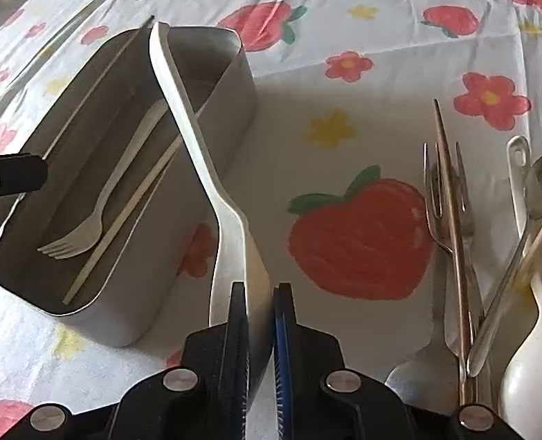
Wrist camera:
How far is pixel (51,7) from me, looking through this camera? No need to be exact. Maybe 0.49 metres.
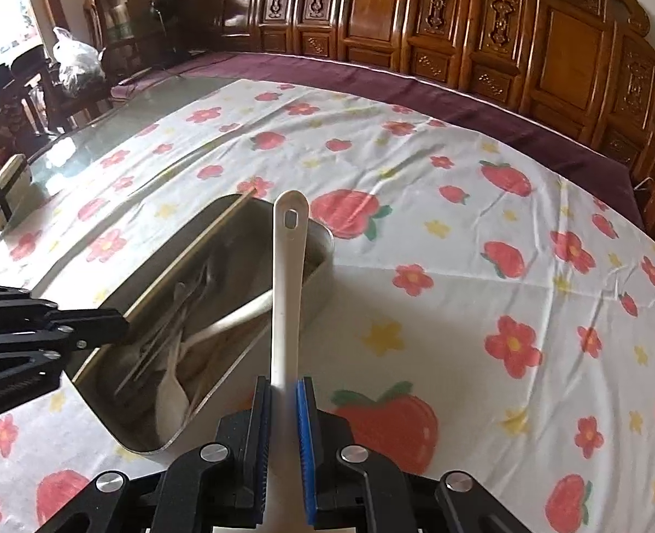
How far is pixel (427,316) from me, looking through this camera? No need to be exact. Maybe 0.27 metres.
